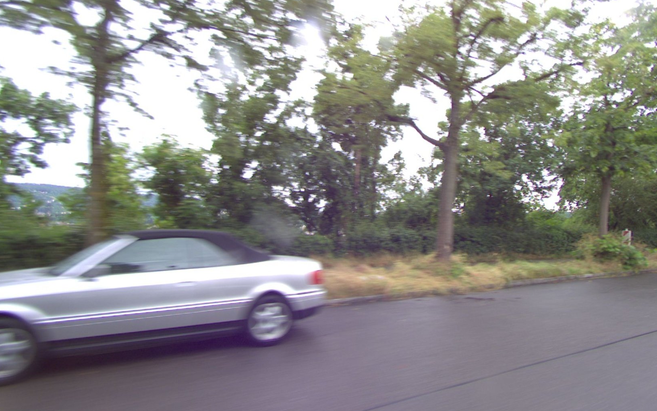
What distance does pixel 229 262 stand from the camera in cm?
463

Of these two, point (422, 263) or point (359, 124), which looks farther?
point (359, 124)

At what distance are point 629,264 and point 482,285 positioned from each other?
24.3ft

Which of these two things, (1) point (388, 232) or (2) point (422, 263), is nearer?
(2) point (422, 263)

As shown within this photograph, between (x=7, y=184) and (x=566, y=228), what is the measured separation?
76.7 feet

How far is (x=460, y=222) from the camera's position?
17.7 metres

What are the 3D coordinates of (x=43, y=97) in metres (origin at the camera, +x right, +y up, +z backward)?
(-11.23, 4.10, -16.17)

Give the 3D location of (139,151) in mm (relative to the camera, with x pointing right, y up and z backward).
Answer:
(-6000, 1626, -12866)

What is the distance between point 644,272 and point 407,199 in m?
7.78

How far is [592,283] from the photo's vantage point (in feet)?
31.6

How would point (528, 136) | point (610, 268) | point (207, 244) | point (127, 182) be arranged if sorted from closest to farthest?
1. point (207, 244)
2. point (610, 268)
3. point (127, 182)
4. point (528, 136)

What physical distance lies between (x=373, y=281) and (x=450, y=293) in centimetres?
189

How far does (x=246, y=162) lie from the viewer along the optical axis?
12.6 m

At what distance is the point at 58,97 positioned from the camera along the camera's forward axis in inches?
633

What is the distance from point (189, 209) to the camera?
36.7ft

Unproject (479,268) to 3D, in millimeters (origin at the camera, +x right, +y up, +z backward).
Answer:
(4026, -1608, -10354)

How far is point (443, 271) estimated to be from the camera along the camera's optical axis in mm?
9298

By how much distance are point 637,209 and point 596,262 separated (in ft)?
51.3

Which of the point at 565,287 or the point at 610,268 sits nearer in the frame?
the point at 565,287

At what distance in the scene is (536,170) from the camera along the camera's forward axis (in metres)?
14.4

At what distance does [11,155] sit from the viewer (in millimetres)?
17365

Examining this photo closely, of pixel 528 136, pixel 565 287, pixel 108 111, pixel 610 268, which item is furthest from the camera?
pixel 528 136

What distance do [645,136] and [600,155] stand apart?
4.01 metres
